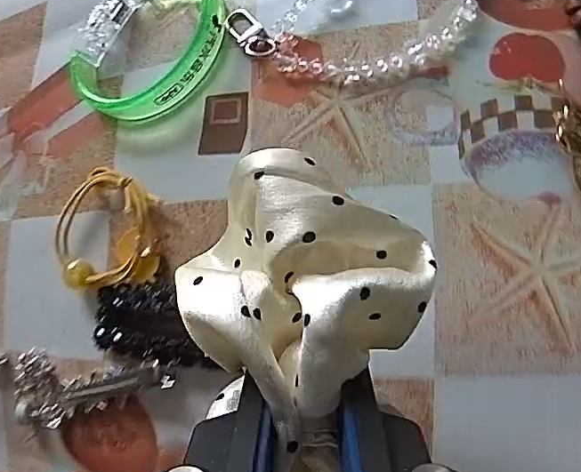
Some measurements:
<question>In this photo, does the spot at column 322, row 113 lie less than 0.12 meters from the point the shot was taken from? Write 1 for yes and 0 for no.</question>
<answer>0</answer>
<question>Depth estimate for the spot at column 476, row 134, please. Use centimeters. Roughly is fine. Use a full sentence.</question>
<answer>In camera coordinates, the spot at column 476, row 134 has a depth of 17 centimeters.</answer>
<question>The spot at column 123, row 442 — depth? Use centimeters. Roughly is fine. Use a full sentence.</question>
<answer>The range from the camera to the spot at column 123, row 442 is 20 centimeters.</answer>
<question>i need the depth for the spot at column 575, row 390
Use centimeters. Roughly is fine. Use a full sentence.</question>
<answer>Seen from the camera, the spot at column 575, row 390 lies at a depth of 15 centimeters.</answer>
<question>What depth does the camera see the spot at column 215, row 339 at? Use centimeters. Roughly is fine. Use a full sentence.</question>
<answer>From the lens, the spot at column 215, row 339 is about 11 centimeters away.</answer>
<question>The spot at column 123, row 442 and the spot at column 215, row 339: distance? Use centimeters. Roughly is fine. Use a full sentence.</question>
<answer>The distance separating the spot at column 123, row 442 and the spot at column 215, row 339 is roughly 13 centimeters.</answer>
